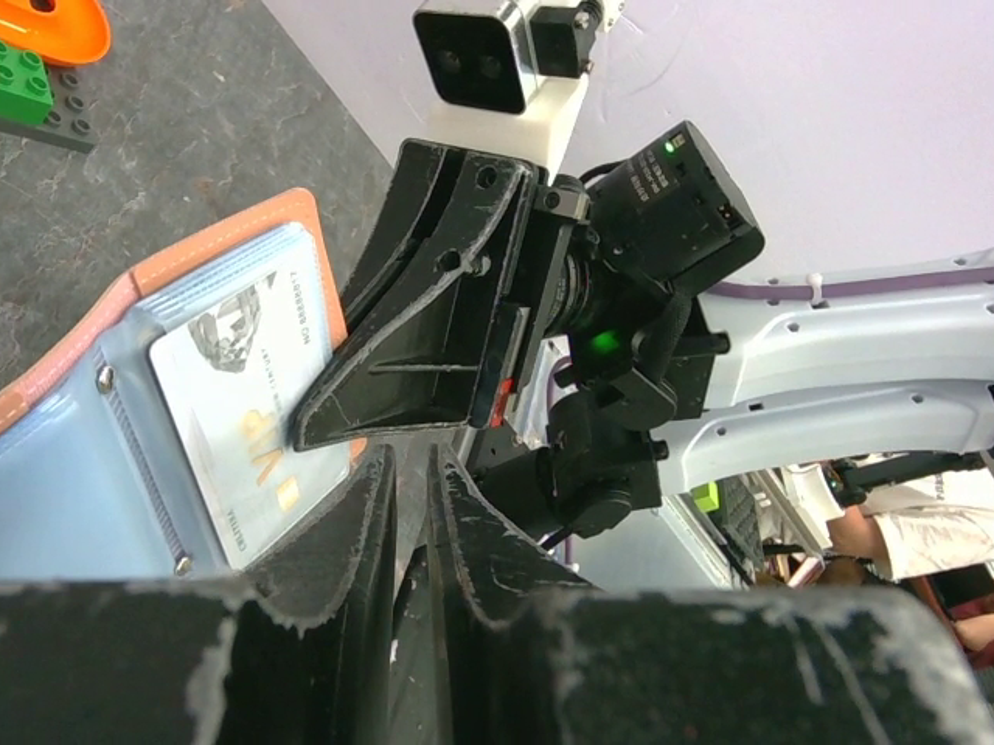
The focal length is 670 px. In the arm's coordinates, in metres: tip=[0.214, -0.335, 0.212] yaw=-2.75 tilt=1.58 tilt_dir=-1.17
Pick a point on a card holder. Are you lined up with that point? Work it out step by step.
Card holder: at (48, 492)
Going straight down, the gripper lands at: (44, 659)
Gap right in the image: about -0.056 m
Gap up in the image: about -0.009 m (as if seen from straight overhead; perspective puts the point's pixel above the landing spot)
Image right, in the arm's axes = (cos(yaw), sin(yaw)) = (cos(-2.75), sin(-2.75)) = (-0.924, -0.382)
Image up, in the arm's axes = (-sin(yaw), cos(yaw)) = (0.382, -0.924)
Move = gap right * image right + gap up * image up = -0.056 * (-0.924, -0.382) + (-0.009) * (0.382, -0.924) = (0.048, 0.030) m
New position = tip + move = (0.214, -0.335) + (0.048, 0.030) = (0.262, -0.305) m
Distance to move = sqrt(0.048^2 + 0.030^2) = 0.057 m
Lined up (within 0.02 m)? 0.057 >= 0.02, so no
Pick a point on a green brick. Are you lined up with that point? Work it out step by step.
Green brick: at (8, 69)
Going straight down, the gripper lands at: (44, 659)
Gap right in the image: about -0.120 m
Gap up in the image: about 0.244 m
Image right, in the arm's axes = (cos(yaw), sin(yaw)) = (cos(-2.75), sin(-2.75)) = (-0.924, -0.382)
Image up, in the arm's axes = (-sin(yaw), cos(yaw)) = (0.382, -0.924)
Move = gap right * image right + gap up * image up = -0.120 * (-0.924, -0.382) + 0.244 * (0.382, -0.924) = (0.204, -0.180) m
New position = tip + move = (0.214, -0.335) + (0.204, -0.180) = (0.418, -0.515) m
Distance to move = sqrt(0.204^2 + (-0.180)^2) = 0.272 m
Lined up (within 0.02 m)? 0.272 >= 0.02, so no
